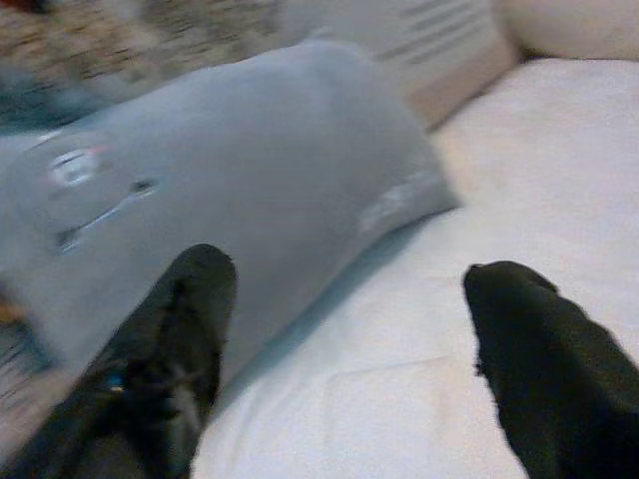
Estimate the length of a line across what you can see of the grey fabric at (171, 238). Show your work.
Physical span ≈ 35.2 cm
Endpoints: (15, 293), (431, 149)
Apparent span = √((431 − 15)² + (293 − 149)²) = 440 px
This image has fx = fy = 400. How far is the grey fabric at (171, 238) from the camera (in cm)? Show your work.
Distance from the camera = focal length × physical span ÷ apparent span = 400 × 35.2 ÷ 440 = 32.0 cm
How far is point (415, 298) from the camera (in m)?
0.338
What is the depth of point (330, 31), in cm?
43.8
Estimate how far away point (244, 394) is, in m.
0.288
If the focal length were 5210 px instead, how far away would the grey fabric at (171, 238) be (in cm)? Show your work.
Distance from the camera = focal length × physical span ÷ apparent span = 5210 × 35.2 ÷ 440 = 416.8 cm
